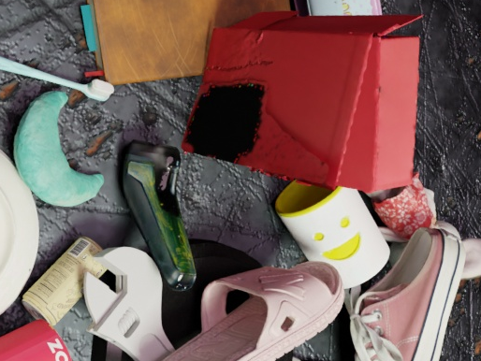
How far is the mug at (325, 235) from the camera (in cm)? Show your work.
Edge pixels: (293, 181), (362, 284)
Physical size across the view ≈ 13.0 cm
Apparent size = √((362 − 293)² + (284 − 181)²) = 124 px
Focal length ≈ 860 px
Depth = focal length × physical size / apparent size = 860 × 13.0 / 124 = 90.2 cm
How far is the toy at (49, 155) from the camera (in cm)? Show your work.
Edge pixels: (35, 98), (81, 204)
Physical size across the view ≈ 10.2 cm
Apparent size = √((81 − 35)² + (204 − 98)²) = 116 px
Depth = focal length × physical size / apparent size = 860 × 10.2 / 116 = 75.6 cm
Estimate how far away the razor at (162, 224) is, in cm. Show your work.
Edge pixels: (146, 142), (166, 285)
Physical size across the view ≈ 13.1 cm
Apparent size = √((166 − 146)² + (285 − 142)²) = 144 px
Depth = focal length × physical size / apparent size = 860 × 13.1 / 144 = 78.2 cm
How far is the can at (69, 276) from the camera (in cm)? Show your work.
Edge pixels: (100, 246), (32, 316)
Physical size across the view ≈ 8.7 cm
Apparent size = √((100 − 32)² + (316 − 246)²) = 98 px
Depth = focal length × physical size / apparent size = 860 × 8.7 / 98 = 76.3 cm
